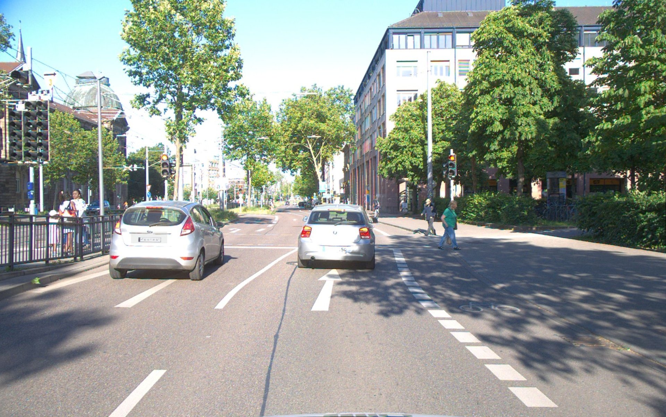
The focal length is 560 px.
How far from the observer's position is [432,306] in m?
8.58

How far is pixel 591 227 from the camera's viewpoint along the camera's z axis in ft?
66.9

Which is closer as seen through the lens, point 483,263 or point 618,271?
point 618,271

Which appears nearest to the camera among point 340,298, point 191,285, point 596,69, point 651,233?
point 340,298

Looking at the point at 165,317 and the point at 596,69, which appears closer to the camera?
the point at 165,317

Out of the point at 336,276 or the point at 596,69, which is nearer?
the point at 336,276

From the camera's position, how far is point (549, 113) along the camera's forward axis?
2932 centimetres

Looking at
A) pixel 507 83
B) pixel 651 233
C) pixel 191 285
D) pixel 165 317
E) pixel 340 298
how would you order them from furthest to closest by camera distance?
pixel 507 83, pixel 651 233, pixel 191 285, pixel 340 298, pixel 165 317

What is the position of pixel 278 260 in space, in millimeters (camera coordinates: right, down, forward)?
(-1536, 1337, 14269)

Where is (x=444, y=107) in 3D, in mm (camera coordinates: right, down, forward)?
(8213, -7164, 43377)

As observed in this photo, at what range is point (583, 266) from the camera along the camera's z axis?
12.8 metres

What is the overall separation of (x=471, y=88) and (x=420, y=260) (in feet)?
56.3

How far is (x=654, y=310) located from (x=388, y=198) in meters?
58.2

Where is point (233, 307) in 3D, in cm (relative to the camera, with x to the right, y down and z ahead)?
(-154, 143, 820)

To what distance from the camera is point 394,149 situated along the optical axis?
45.1 meters

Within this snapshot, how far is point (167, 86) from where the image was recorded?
25.6 m

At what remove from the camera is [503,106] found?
92.4 ft

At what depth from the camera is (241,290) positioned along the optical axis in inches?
386

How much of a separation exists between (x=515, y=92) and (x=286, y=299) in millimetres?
22245

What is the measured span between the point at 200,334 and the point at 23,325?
2230mm

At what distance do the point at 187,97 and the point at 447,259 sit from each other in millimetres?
17327

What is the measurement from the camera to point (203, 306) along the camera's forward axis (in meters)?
8.30

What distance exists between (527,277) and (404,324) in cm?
493
